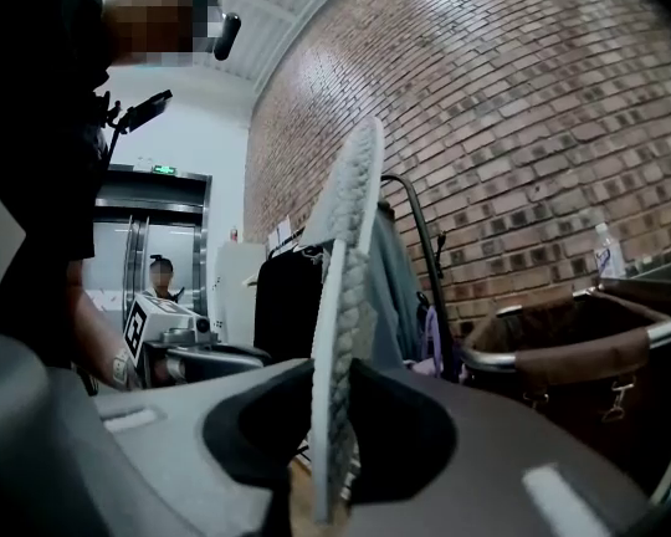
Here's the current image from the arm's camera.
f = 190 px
Tell me if the slipper at (343, 312) is beyond 20cm from the camera.
a) Yes
b) No
=> b) No
depth of point (191, 305)
a) 218.7cm
b) 435.8cm
=> a) 218.7cm
How much more distant than point (316, 423) is point (190, 126)?
a) 350.4cm
b) 225.9cm
c) 93.9cm
d) 145.7cm
=> b) 225.9cm
For this image, determine the depth of point (260, 218).
a) 206.7cm
b) 125.4cm
c) 340.7cm
=> a) 206.7cm
